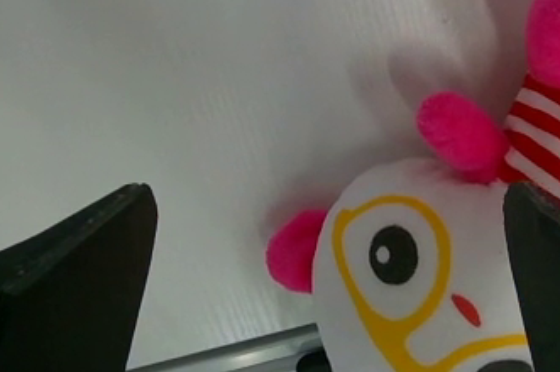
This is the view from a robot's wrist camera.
**Question:** Locate a pink toy and estimate the distance from the camera (centimeters).
**Answer:** (450,301), 22.4 centimeters

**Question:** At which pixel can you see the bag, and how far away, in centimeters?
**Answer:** I don't see any bag in this image.

